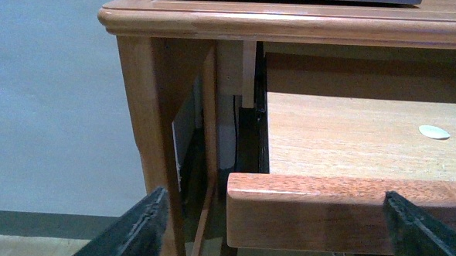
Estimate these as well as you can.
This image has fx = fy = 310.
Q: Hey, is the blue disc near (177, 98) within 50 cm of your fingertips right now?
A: Not in this picture.
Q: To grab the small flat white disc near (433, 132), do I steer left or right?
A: right
